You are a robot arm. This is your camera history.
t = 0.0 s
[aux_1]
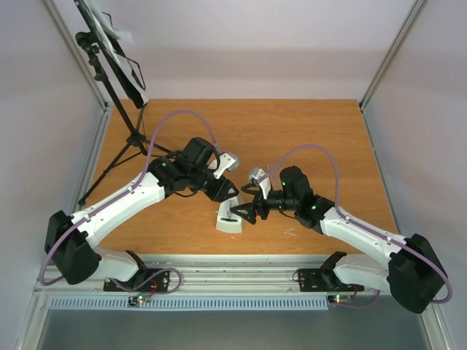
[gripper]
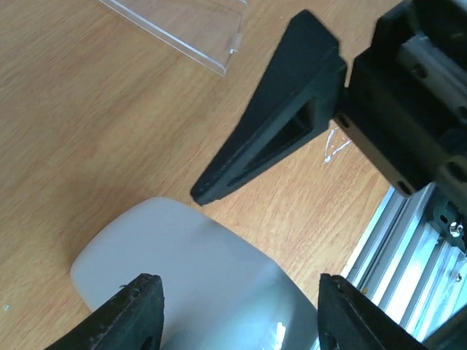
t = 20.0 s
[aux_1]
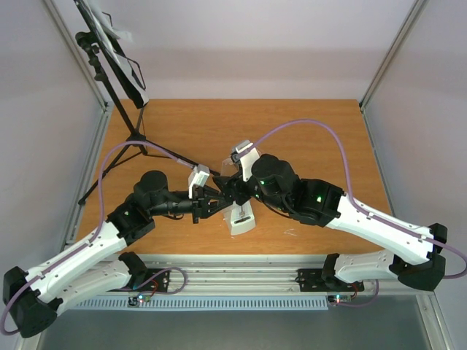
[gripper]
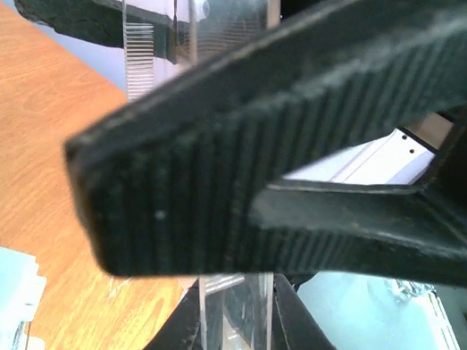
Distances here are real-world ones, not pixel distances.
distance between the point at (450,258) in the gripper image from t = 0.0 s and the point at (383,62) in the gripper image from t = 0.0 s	12.7 in
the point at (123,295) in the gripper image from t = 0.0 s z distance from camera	3.1 in
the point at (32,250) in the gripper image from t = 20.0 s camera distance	14.8 in
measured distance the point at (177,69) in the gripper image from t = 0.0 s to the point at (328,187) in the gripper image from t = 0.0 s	7.1 in
